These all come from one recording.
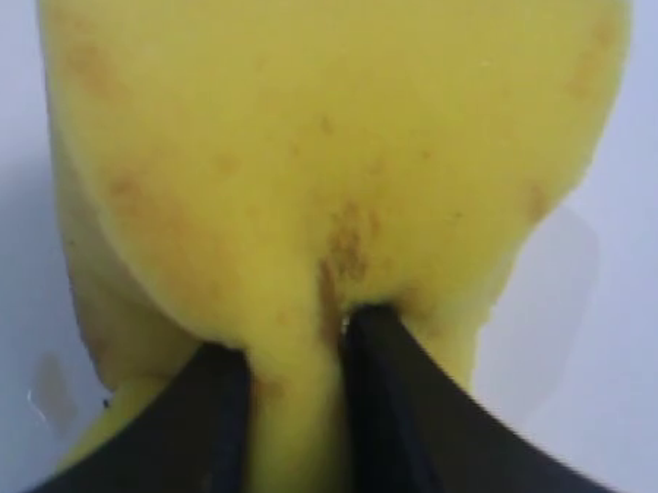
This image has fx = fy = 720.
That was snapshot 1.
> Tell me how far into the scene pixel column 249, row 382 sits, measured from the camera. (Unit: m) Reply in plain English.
Looks like 0.093 m.
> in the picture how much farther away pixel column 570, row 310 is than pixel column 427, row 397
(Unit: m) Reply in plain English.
Around 0.082 m, I think.
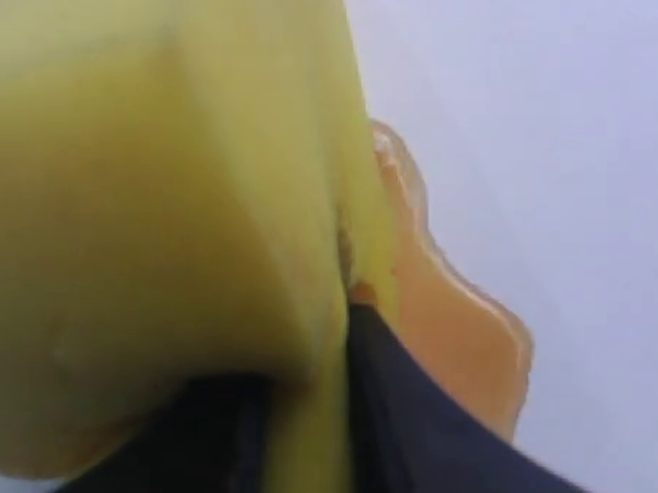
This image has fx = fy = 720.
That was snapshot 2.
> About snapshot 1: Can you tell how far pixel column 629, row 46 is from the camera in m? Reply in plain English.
It's 0.185 m away.
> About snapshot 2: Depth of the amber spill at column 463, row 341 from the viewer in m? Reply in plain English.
The camera is 0.134 m from the amber spill at column 463, row 341.
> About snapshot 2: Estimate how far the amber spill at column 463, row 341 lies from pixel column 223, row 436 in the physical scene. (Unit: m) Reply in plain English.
approx 0.067 m
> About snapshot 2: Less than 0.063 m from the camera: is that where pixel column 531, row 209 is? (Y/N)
N
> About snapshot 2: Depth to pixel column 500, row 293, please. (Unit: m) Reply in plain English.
Roughly 0.136 m.
